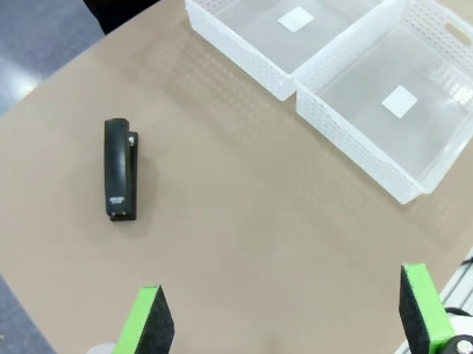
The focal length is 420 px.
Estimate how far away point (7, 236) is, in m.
0.475
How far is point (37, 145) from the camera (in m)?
0.529
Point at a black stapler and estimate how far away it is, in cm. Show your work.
Location: (122, 142)
Opposite edges: (120, 118), (120, 219)
Span in the image = 219 - 118 = 101 px
Real span: about 11.9 cm
Depth = focal length * real span / span in the image = 420 * 11.9 / 101 = 49.5 cm
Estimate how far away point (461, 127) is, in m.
0.575
